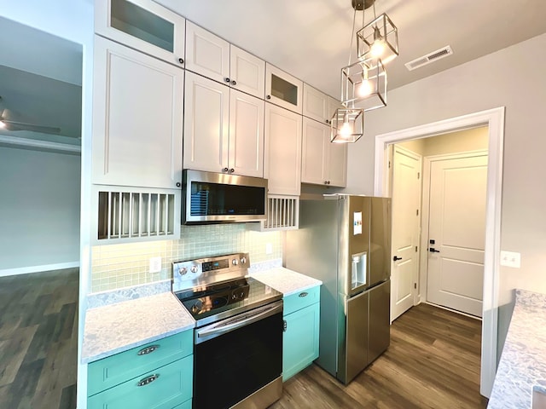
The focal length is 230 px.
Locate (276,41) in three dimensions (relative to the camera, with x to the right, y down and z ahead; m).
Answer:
(0.03, -1.26, 1.78)

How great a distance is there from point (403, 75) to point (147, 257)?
2.75 meters

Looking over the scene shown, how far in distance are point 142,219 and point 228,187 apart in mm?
619

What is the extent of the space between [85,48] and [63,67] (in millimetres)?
449

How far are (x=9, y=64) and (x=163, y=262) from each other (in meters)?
1.79

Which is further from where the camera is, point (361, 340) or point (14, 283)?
point (14, 283)

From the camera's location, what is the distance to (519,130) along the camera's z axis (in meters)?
1.73

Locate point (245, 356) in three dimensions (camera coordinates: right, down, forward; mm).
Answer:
(-193, 1059, 1600)

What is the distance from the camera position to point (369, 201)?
2170 millimetres

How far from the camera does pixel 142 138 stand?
56.7 inches

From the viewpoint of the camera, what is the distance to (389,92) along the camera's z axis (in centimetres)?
247

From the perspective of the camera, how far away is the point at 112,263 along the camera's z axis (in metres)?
1.59

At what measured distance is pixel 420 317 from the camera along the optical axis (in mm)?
3154

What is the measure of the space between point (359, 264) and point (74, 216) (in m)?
6.39

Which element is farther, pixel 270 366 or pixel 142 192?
pixel 270 366

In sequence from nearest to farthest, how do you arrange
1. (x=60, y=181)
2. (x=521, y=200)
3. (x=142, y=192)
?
(x=142, y=192) → (x=521, y=200) → (x=60, y=181)

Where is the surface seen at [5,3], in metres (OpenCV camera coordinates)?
(-1.44, -1.08, 1.24)

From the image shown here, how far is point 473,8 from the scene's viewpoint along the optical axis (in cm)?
141

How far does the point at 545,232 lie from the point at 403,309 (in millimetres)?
2047

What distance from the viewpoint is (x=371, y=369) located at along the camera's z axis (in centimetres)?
217

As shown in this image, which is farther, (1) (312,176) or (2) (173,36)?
(1) (312,176)

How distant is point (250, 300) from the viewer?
1696mm

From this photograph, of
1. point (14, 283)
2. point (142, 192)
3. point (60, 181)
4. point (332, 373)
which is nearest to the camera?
point (142, 192)
